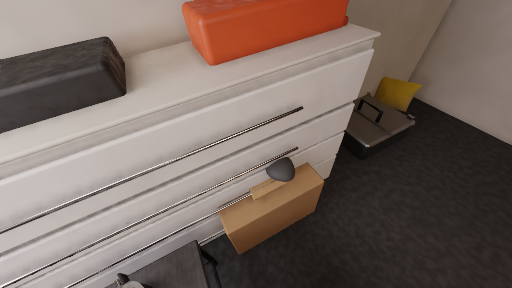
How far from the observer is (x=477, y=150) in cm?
186.3

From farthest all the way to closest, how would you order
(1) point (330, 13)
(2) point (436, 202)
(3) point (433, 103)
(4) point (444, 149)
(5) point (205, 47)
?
(3) point (433, 103) > (4) point (444, 149) > (2) point (436, 202) > (1) point (330, 13) > (5) point (205, 47)

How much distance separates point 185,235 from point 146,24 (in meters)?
1.21

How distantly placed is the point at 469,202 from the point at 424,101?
1.38 meters

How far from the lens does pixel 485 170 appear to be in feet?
5.63

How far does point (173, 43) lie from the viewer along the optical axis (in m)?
1.01

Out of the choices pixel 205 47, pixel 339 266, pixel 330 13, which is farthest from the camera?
pixel 339 266

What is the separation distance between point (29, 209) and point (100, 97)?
438mm

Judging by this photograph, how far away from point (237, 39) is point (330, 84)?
486 mm

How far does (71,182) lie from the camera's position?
0.65m

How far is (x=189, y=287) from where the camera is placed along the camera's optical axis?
34.98 inches

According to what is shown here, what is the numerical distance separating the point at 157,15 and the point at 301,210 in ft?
4.79

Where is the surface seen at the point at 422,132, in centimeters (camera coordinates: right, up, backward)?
(181.3, 12.5, -207.5)

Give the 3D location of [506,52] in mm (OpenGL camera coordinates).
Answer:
(2208, 807, -1680)

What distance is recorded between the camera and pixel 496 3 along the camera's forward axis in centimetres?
162.6

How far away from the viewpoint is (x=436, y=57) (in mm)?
2126

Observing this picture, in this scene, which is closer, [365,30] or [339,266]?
[365,30]

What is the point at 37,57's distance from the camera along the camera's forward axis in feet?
2.32

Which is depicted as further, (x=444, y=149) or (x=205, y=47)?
(x=444, y=149)

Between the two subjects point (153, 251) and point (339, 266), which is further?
point (339, 266)

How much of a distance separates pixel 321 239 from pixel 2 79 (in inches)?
71.06

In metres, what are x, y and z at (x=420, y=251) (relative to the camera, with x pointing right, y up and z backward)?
(1.161, -0.758, -1.345)

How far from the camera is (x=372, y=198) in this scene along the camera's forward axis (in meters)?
1.63
